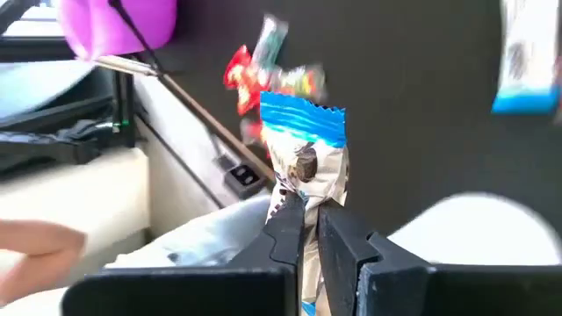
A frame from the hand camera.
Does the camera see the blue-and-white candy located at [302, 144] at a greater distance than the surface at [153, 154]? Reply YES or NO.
NO.
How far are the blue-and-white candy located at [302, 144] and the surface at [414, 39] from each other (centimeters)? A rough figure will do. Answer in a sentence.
A straight line from the blue-and-white candy located at [302, 144] to the surface at [414, 39] would be 21 cm long.
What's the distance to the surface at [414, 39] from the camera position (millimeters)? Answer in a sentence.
The camera sees the surface at [414, 39] at a depth of 245 mm.
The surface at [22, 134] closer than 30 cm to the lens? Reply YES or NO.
NO.
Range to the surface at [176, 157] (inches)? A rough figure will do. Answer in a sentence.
The surface at [176, 157] lies at roughly 94 in from the camera.
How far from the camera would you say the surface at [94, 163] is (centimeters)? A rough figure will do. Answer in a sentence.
Looking through the camera, the surface at [94, 163] is about 254 cm away.
